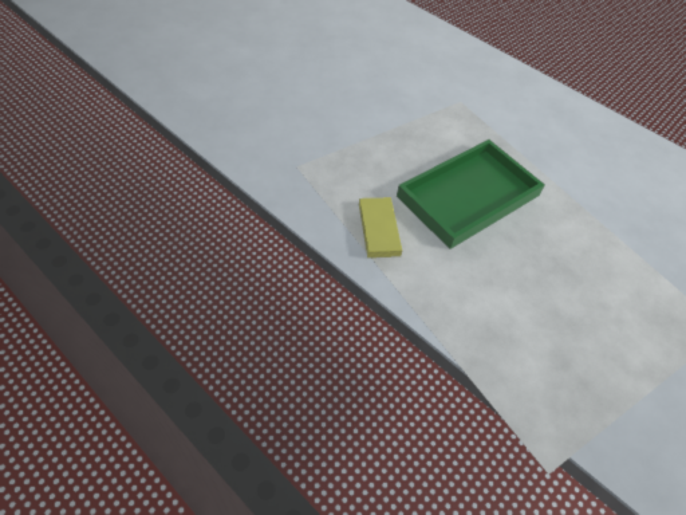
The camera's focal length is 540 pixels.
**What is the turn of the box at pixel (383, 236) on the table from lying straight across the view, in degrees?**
84

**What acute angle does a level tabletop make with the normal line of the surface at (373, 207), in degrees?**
90

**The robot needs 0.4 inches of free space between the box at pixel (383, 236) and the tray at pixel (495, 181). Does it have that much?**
Yes

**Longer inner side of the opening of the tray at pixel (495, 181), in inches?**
6.7

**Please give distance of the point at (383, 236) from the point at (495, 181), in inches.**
8.4

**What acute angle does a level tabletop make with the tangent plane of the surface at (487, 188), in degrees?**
0

